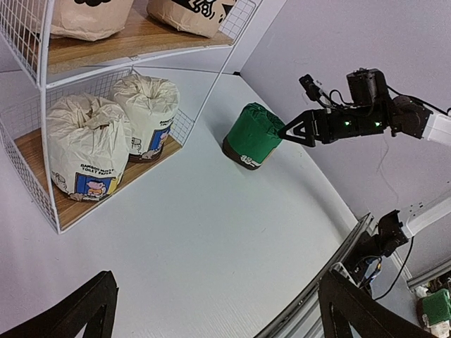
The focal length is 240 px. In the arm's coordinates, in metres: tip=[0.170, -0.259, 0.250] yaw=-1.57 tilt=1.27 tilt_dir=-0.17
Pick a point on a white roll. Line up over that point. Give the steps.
White roll: pixel (88, 127)
Where the gripper would land: (126, 324)
Gap right in the image ≈ -0.120 m
Gap up in the image ≈ 0.197 m
Image right, in the arm's axes = (cos(yaw), sin(yaw)) = (cos(-1.57), sin(-1.57)) = (0.001, -1.000)
Image up, in the arm's axes = (-sin(yaw), cos(yaw)) = (1.000, 0.001)
Move = gap right × image right + gap up × image up = -0.120 × (0.001, -1.000) + 0.197 × (1.000, 0.001) = (0.197, 0.120) m
Goal = tip + move = (0.170, -0.259) + (0.197, 0.120) = (0.367, -0.139) m
Distance to move = √(0.197² + 0.120²) = 0.231 m
Already lined up (within 0.02 m)? 0.231 ≥ 0.02, so no
